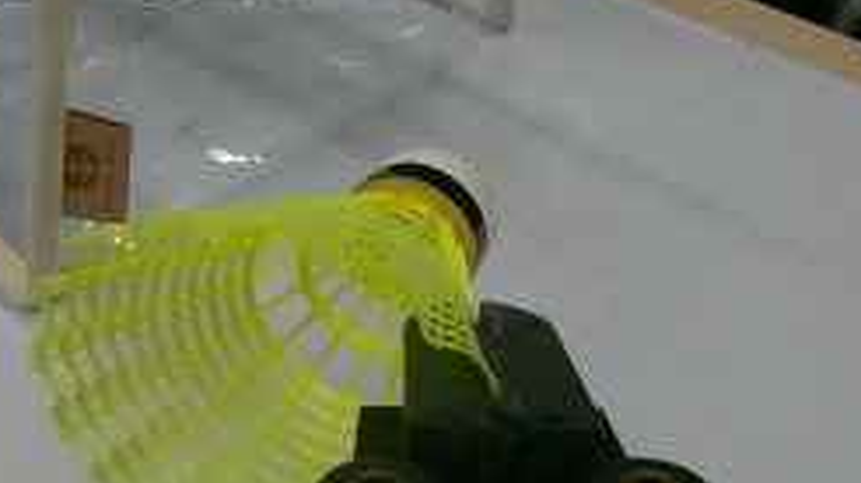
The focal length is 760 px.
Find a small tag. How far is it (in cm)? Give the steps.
Pixel: (96, 138)
Endpoints: (63, 164), (126, 168)
Span in pixels = sqrt((126 - 63)^2 + (168 - 164)^2) = 63 px
Real span ≈ 1.7 cm
Depth = focal length * real span / span in pixels = 760 * 1.7 / 63 = 20.5 cm
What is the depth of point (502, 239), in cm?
26.1
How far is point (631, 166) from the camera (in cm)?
29.5
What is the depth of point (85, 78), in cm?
30.1
